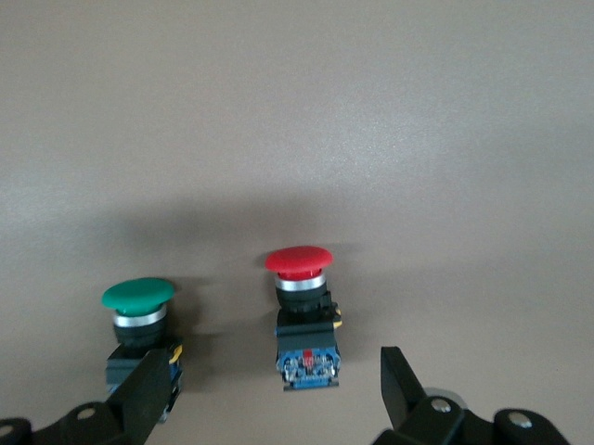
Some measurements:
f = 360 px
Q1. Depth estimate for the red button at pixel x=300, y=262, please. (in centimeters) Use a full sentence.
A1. The red button at pixel x=300, y=262 lies at roughly 19.9 cm from the camera.

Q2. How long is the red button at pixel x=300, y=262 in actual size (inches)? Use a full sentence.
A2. At full length, the red button at pixel x=300, y=262 measures close to 1.5 in.

